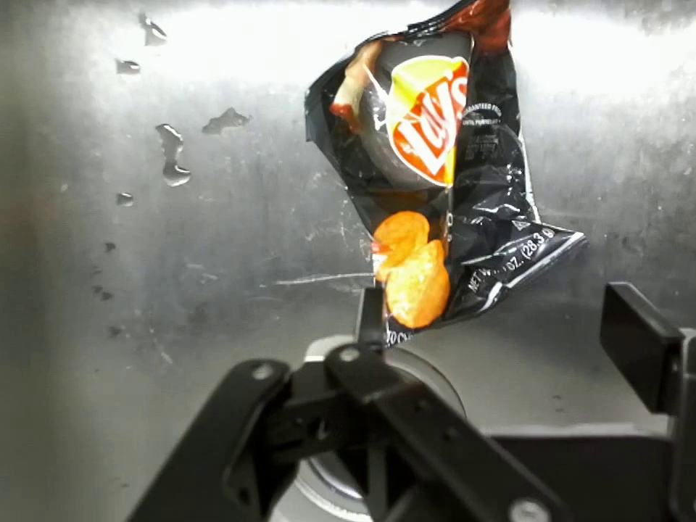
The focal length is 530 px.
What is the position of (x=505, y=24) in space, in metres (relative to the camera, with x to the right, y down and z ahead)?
(0.072, -0.108, 0.238)

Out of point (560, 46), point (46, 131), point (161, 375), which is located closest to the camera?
point (560, 46)

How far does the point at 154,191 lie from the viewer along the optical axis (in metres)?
0.303

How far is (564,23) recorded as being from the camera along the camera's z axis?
24.9 centimetres

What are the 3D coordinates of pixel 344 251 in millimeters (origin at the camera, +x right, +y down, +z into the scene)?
(-2, -5, 296)

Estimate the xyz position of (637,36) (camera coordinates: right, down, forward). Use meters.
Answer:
(0.139, -0.108, 0.244)

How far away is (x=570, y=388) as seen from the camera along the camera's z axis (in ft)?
0.952

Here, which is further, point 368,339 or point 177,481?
point 368,339

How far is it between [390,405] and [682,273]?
0.239 m

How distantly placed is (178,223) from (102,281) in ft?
0.189

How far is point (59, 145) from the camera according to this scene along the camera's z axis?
0.302 meters

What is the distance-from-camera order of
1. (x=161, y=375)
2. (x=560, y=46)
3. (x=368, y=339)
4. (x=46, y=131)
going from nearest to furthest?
(x=368, y=339) → (x=560, y=46) → (x=46, y=131) → (x=161, y=375)

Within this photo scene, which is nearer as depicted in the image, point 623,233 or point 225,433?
point 225,433

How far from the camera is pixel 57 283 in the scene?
32.0cm

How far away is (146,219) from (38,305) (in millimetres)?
82

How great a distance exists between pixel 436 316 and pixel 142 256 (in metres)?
0.175

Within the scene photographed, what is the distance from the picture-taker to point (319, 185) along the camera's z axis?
28.9 centimetres

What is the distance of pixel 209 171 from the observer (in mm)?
297

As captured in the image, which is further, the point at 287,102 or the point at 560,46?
the point at 287,102

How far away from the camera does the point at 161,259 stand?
0.312 m

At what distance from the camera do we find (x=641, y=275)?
10.60 inches

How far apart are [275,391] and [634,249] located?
23.0 cm

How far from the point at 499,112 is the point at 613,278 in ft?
0.361
